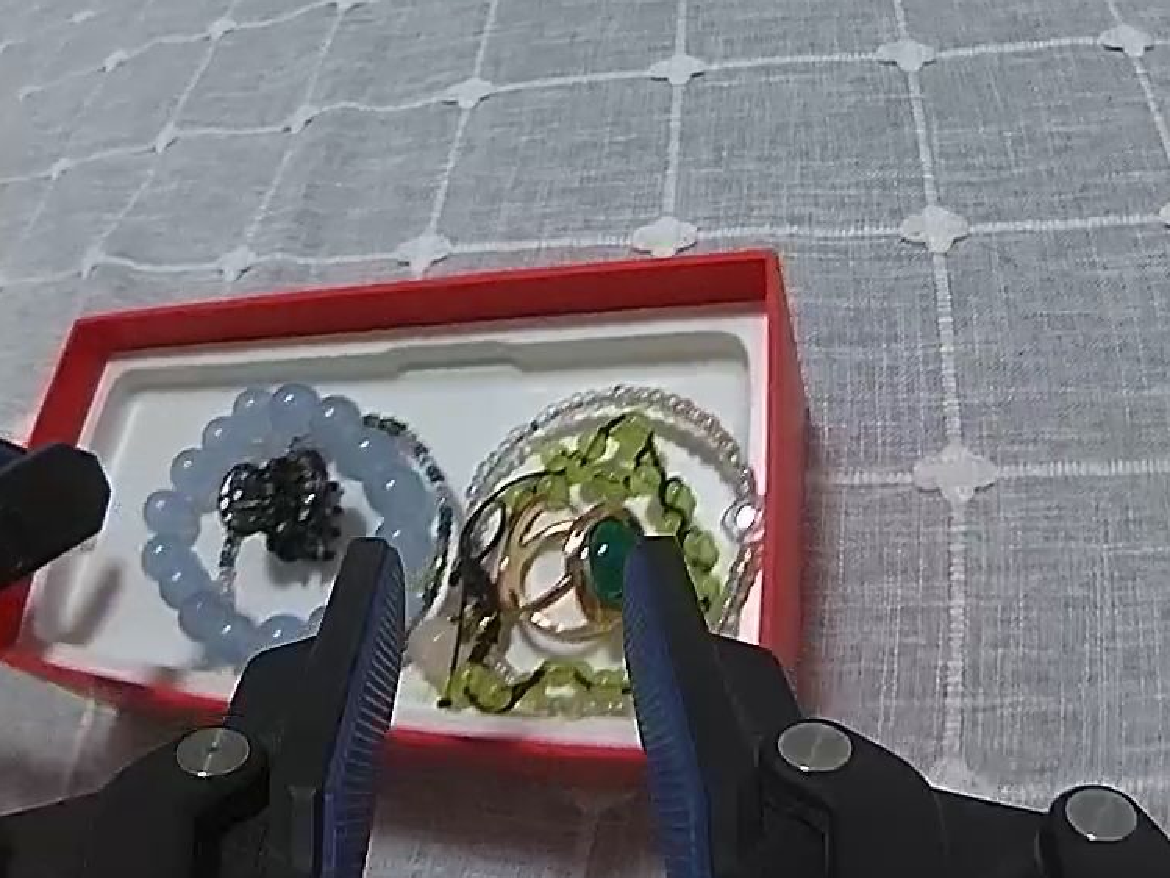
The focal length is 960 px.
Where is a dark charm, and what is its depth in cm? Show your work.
Position in the image: (281, 497)
Edges: (280, 455), (280, 560)
Size in the image = 560 - 455 = 105 px
Real size ≈ 2.2 cm
Distance from the camera = focal length * real size / size in the image = 960 * 2.2 / 105 = 20.1 cm
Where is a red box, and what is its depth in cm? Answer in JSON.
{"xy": [620, 306], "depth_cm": 19.4}
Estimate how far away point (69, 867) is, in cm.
6.4
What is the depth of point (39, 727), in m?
0.234
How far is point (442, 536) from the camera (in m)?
0.183
